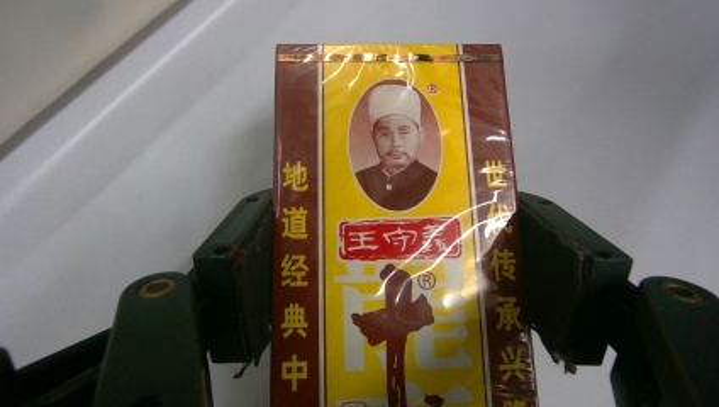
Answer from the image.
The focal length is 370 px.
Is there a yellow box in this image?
Yep.

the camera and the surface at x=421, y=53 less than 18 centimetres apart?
Yep.

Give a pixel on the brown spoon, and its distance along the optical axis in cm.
I can't find the brown spoon in this picture.

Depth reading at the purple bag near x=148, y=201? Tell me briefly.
I can't tell, because I don't see any purple bag.

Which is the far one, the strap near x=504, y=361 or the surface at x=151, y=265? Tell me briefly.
This image doesn't seem to have a strap in it.

